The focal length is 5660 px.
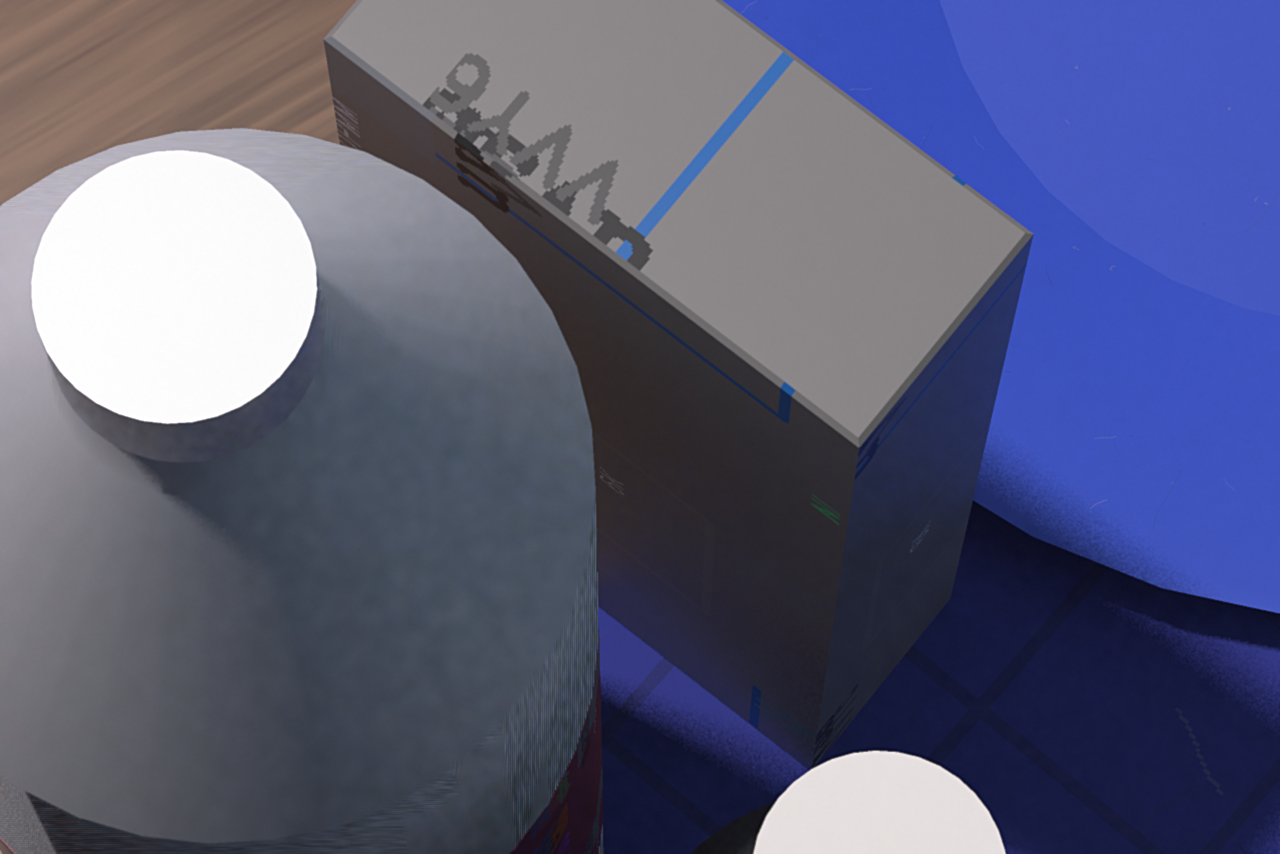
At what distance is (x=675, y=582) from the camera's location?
0.853m

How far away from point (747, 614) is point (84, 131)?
16.1 cm

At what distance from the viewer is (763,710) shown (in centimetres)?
88.6

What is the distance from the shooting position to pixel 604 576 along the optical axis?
88.5 cm

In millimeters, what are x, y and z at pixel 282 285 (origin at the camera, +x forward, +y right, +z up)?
(597, -38, 15)

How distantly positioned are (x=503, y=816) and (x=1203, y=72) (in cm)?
26.2

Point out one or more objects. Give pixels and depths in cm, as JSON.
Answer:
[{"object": "bottle", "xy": [287, 516], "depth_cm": 62.4}]

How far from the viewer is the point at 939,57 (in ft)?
3.042

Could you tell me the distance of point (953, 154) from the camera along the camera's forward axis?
921 millimetres

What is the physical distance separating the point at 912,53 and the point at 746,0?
2.9 cm

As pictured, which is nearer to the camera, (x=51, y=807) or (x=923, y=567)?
(x=51, y=807)

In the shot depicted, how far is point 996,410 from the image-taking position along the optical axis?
900mm

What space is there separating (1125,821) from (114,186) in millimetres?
338

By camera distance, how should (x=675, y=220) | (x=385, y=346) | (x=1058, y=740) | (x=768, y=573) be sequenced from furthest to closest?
(x=1058, y=740)
(x=768, y=573)
(x=675, y=220)
(x=385, y=346)

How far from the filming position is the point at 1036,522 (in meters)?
0.891

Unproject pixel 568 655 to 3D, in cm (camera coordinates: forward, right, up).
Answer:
(68.7, -0.9, -2.8)

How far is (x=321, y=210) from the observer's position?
646 millimetres

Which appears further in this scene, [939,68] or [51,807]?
[939,68]
